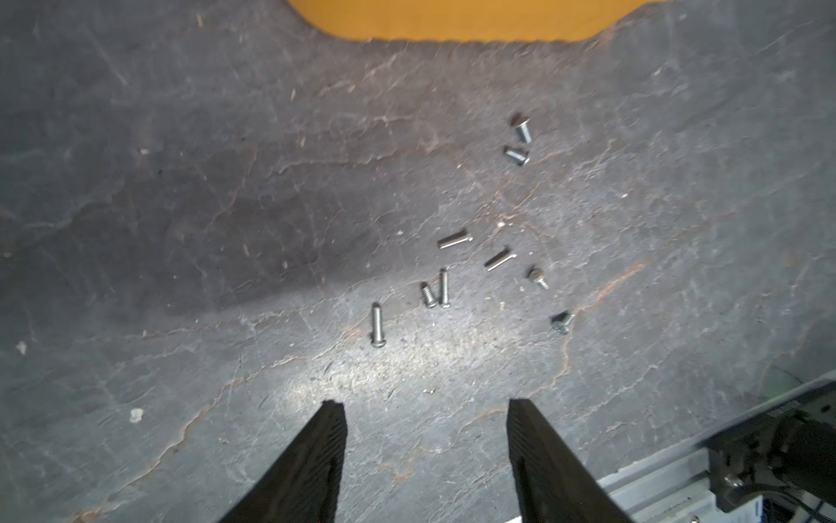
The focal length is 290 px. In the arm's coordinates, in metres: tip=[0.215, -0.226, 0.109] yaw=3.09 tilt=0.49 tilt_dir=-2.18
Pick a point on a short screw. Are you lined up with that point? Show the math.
Short screw: at (379, 342)
Going straight down, the gripper lands at: (382, 331)
Error right in the picture ≈ -0.003 m
Error up in the picture ≈ -0.006 m
Picture right, in the arm's axes = (cos(yaw), sin(yaw)) = (cos(3.09), sin(3.09)) = (-0.999, 0.052)
Picture up, in the arm's axes = (-sin(yaw), cos(yaw)) = (-0.052, -0.999)
Move = error right × picture right + error up × picture up = -0.003 × (-0.999, 0.052) + (-0.006) × (-0.052, -0.999) = (0.003, 0.006) m
New position = tip + move = (0.215, -0.226) + (0.003, 0.006) = (0.218, -0.220) m
Distance to move = √(0.003² + 0.006²) = 0.007 m
Lined up (within 0.02 m)? 0.007 < 0.02, so yes
